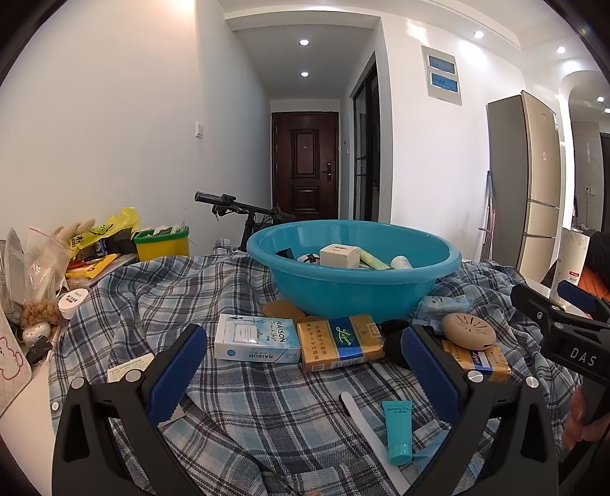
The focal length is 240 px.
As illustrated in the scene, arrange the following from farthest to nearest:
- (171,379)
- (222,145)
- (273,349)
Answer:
(222,145) > (273,349) > (171,379)

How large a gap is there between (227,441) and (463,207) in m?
2.011

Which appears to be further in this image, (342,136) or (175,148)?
(342,136)

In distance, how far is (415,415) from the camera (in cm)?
15.6

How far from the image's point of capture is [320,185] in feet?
13.514

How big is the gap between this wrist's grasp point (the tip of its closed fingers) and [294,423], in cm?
10.8

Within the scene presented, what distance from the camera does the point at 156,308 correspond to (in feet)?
1.001

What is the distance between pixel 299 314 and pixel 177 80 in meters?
1.291

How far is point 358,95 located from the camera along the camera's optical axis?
2.559 metres

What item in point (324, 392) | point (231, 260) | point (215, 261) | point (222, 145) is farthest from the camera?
point (222, 145)

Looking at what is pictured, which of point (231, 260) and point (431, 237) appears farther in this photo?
point (231, 260)

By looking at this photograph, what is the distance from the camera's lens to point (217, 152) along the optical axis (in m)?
1.545

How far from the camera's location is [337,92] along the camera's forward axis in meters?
3.184

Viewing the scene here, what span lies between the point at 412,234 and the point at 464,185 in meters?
1.556

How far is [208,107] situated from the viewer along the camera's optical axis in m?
1.255

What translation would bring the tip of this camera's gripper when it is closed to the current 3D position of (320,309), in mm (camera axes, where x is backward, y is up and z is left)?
(-160, -30, -19)

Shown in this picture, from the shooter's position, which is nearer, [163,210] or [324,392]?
[324,392]

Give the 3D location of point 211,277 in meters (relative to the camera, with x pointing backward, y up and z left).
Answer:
(-0.425, -0.039, 0.180)

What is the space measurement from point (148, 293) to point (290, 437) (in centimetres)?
35.0

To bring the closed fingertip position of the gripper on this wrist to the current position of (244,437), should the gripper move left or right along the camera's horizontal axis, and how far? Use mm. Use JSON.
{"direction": "left", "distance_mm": 45}

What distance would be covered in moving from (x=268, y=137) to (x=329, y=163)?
1178 millimetres

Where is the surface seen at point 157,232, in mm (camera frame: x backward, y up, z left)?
(-505, 63, 371)

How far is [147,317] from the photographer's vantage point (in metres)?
0.273

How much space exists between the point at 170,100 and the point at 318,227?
103.2 centimetres

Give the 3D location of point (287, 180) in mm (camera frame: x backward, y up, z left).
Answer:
(-4104, 1402, 317)

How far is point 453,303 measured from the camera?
265 millimetres

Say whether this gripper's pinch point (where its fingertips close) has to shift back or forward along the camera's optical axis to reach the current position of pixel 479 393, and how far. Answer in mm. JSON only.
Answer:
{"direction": "back", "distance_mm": 80}
